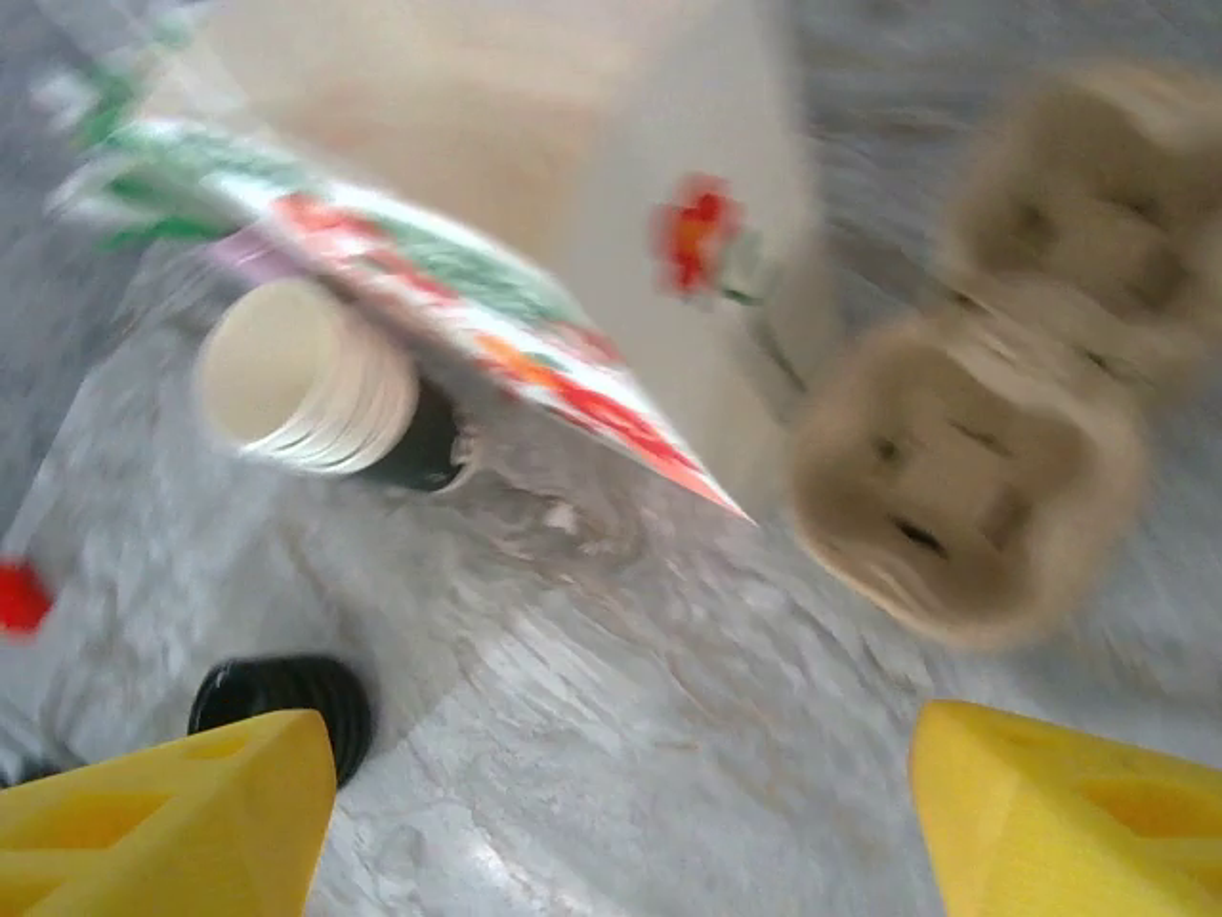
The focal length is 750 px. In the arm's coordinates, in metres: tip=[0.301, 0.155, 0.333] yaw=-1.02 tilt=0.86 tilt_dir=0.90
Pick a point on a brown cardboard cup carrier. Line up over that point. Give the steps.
Brown cardboard cup carrier: at (974, 453)
Spot straight below the gripper: (851, 729)
Gap right in the image ≈ 0.068 m
Gap up in the image ≈ 0.100 m
Image right, in the arm's axes = (cos(yaw), sin(yaw)) = (cos(-1.02), sin(-1.02)) = (0.523, -0.852)
Image up, in the arm's axes = (-sin(yaw), cos(yaw)) = (0.852, 0.523)
Move = gap right × image right + gap up × image up = 0.068 × (0.523, -0.852) + 0.100 × (0.852, 0.523) = (0.121, -0.006) m
Target = tip + move = (0.301, 0.155) + (0.121, -0.006) = (0.422, 0.149) m
Length of the move = √(0.121² + (-0.006)²) = 0.121 m
Lined up to begin with (within 0.02 m)? 0.121 ≥ 0.02, so no
